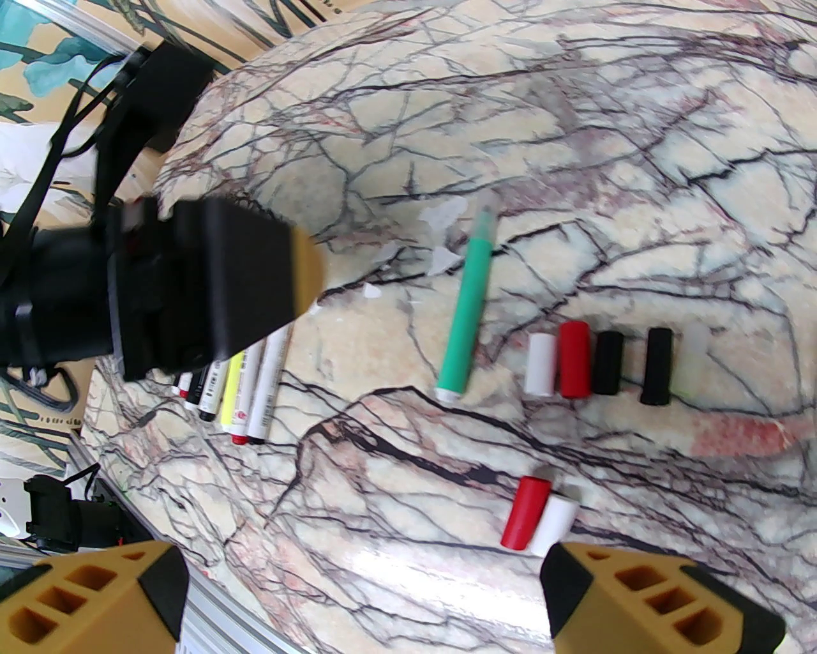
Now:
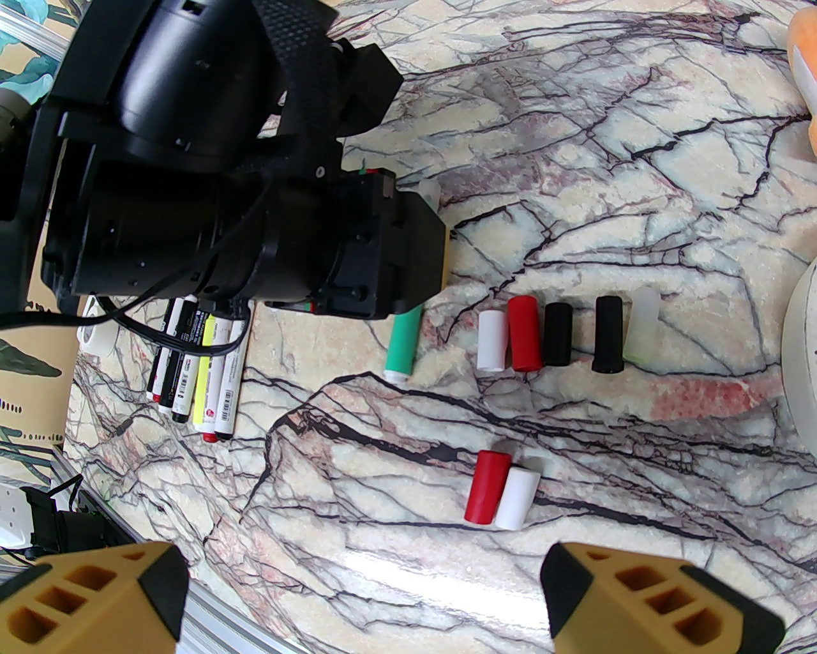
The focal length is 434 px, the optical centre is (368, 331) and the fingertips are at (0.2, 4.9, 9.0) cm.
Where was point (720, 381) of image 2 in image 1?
[759, 420]
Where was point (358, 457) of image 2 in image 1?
[394, 472]
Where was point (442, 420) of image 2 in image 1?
[484, 442]
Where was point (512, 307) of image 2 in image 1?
[564, 331]
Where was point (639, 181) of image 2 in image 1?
[694, 209]
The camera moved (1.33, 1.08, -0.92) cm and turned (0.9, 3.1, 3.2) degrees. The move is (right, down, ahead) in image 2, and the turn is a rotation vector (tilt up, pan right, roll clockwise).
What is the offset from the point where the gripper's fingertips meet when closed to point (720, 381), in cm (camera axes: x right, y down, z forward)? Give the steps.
Match in image 1: (759, 420)
Lens distortion: too large to triangulate
Estimated depth ≈ 15.4 cm
Right of the camera ≈ 17.5 cm
Down from the camera ≈ 2.5 cm
Offset = (right, down, depth) - fingertips = (17.5, 2.5, 15.4) - (0.2, 4.9, 9.0) = (17.3, -2.4, 6.4) cm
If I closed now, would that point be between the fingertips? no
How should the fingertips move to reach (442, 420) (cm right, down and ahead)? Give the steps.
Match in image 1: (484, 442)
Lens distortion: too large to triangulate
Estimated depth ≈ 23.7 cm
Right of the camera ≈ 4.2 cm
Down from the camera ≈ 5.0 cm
Offset = (right, down, depth) - fingertips = (4.2, 5.0, 23.7) - (0.2, 4.9, 9.0) = (4.0, 0.1, 14.7) cm
If I closed now, would that point be between the fingertips? no
